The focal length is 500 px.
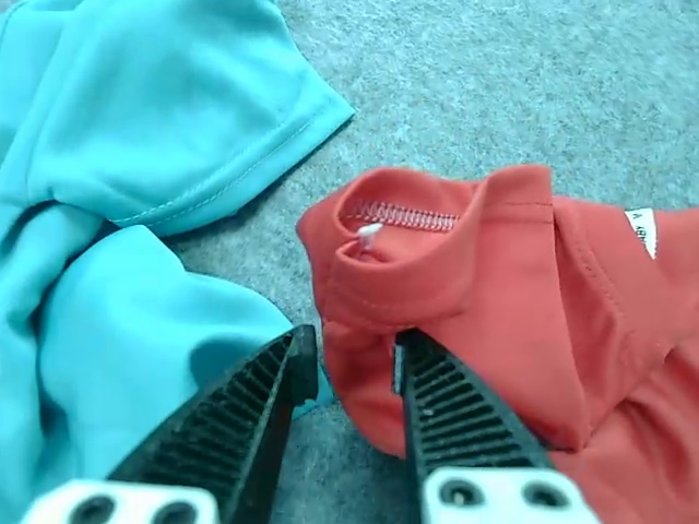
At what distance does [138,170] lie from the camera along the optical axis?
167mm

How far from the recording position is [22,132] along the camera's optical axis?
6.27 inches

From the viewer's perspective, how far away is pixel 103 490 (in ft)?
0.238

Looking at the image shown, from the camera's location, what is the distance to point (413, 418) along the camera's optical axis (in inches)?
3.69

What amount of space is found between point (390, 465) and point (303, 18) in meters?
0.195

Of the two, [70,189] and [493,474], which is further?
[70,189]

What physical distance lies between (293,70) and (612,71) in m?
0.169

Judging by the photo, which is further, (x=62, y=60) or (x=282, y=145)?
(x=282, y=145)

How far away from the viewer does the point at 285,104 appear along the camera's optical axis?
0.203 metres

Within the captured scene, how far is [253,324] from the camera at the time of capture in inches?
6.46

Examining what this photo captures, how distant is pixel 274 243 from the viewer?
0.644 ft

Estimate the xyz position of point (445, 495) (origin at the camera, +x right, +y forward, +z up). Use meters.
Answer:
(0.016, 0.074, -0.035)

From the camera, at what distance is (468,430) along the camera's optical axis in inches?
3.54

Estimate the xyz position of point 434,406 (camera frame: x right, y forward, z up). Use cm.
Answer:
(1.8, 9.7, -2.9)

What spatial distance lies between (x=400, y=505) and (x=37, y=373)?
12.6 cm

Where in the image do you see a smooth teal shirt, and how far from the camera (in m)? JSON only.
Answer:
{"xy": [110, 219], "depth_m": 0.166}

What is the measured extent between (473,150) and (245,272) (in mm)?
118

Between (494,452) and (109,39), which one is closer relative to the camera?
(494,452)
